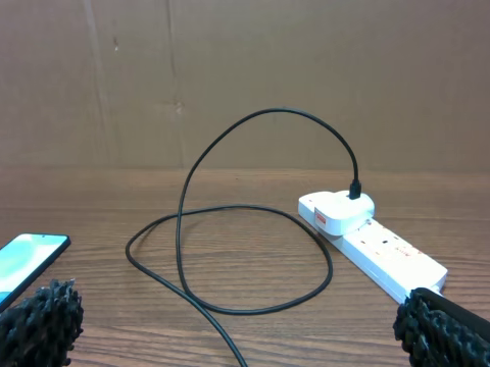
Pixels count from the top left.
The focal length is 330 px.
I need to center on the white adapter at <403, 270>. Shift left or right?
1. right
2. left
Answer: 1
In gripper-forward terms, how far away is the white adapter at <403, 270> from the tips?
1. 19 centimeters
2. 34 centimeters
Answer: 1
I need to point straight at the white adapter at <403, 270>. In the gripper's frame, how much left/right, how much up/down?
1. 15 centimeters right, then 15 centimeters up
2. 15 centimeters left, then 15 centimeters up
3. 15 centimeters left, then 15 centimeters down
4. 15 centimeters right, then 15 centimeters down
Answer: 4
